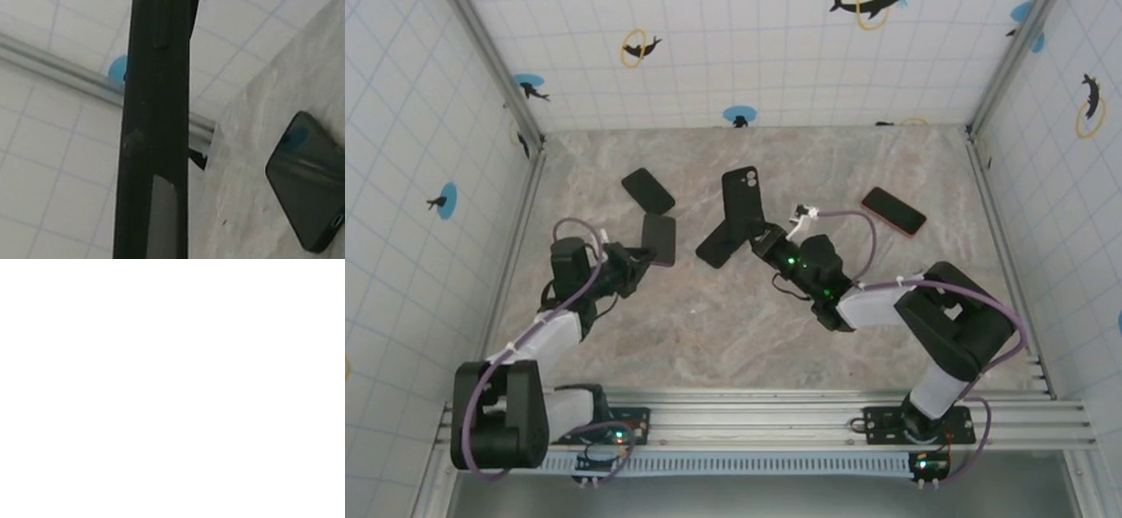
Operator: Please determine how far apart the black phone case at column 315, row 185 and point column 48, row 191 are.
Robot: As the crow flies, the black phone case at column 315, row 185 to point column 48, row 191 is 42.6 centimetres.
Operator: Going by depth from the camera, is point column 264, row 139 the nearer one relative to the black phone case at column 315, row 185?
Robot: No
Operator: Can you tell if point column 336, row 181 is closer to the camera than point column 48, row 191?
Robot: Yes
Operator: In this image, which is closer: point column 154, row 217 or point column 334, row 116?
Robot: Comparing how far point column 154, row 217 and point column 334, row 116 are from the camera, the nearer is point column 154, row 217.
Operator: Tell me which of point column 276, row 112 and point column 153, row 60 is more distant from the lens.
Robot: As for point column 276, row 112 and point column 153, row 60, the farther away is point column 276, row 112.
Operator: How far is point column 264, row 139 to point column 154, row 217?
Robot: The real-world distance between point column 264, row 139 and point column 154, row 217 is approximately 51.7 centimetres.
